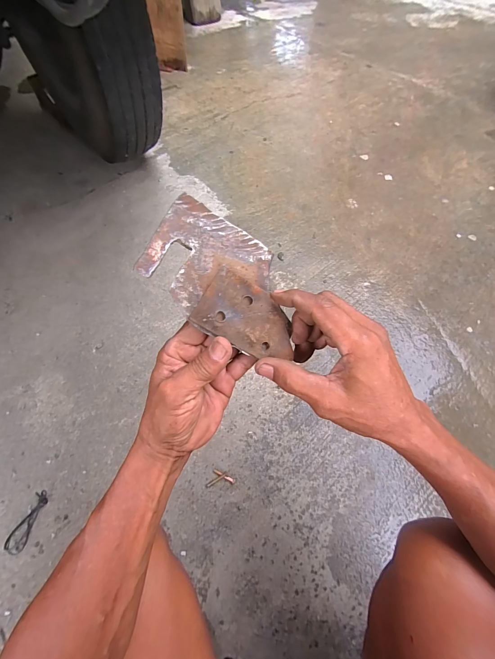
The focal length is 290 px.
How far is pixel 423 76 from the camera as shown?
1764mm

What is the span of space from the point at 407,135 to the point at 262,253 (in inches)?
62.02

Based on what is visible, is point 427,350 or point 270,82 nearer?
point 427,350

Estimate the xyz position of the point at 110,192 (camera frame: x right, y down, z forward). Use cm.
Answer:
(-55.2, -55.4, 117.0)

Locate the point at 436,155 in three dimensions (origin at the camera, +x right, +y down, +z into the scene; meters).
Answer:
(0.836, -0.770, 1.286)

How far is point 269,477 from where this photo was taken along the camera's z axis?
639mm

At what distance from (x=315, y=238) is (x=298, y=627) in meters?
0.98

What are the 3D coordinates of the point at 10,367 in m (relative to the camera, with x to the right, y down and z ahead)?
(-0.645, 0.102, 0.790)

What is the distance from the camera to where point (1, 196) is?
1194 millimetres

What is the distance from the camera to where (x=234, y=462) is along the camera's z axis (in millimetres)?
653

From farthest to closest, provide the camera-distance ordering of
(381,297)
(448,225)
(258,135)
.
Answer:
(258,135), (448,225), (381,297)

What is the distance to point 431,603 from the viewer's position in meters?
0.26

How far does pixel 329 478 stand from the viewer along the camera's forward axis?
637 millimetres

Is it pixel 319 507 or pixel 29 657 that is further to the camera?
pixel 319 507

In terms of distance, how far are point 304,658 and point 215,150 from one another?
5.378 ft

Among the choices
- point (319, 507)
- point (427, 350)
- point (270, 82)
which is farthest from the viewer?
point (270, 82)

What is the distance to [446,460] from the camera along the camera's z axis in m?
0.23

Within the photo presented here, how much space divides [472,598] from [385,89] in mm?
2172

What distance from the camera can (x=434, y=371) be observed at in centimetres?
75.4

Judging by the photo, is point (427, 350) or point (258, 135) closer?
point (427, 350)

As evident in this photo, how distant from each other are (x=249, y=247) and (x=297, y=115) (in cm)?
163.6

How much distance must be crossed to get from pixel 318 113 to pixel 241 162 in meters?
0.62

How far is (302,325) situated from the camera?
0.26 metres
